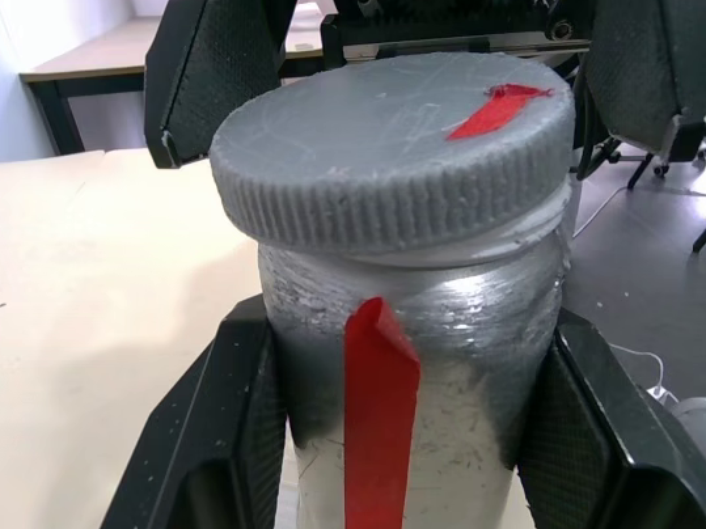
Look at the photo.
Would you say the spot at [203, 390] or the spot at [96, 304] is farther from the camera? Format: JSON
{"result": "spot at [96, 304]"}
Estimate how far the spot at [295, 176] lies from the spot at [96, 304] in the physical scene. Give it in centimeters. Format: JSON
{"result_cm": 39.0}
What's the camera depth reading for the spot at [506, 275] in centimeters? Format: JSON
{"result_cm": 6.1}
the depth at the spot at [328, 279] in centimeters? Format: JSON
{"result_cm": 6.3}
How far into the scene is the spot at [295, 176], counting from the camera in centimeters? Format: JSON
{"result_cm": 5.8}
